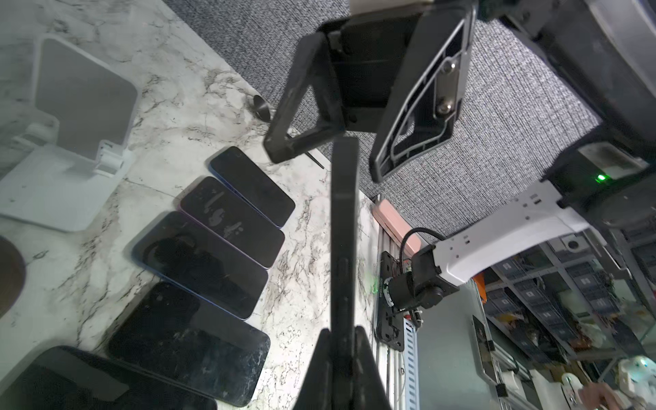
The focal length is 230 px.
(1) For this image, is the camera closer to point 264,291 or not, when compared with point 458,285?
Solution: yes
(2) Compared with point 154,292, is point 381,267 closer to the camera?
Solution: no
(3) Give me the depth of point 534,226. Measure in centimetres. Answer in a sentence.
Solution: Along the camera's viewing axis, point 534,226 is 30.4 cm out.
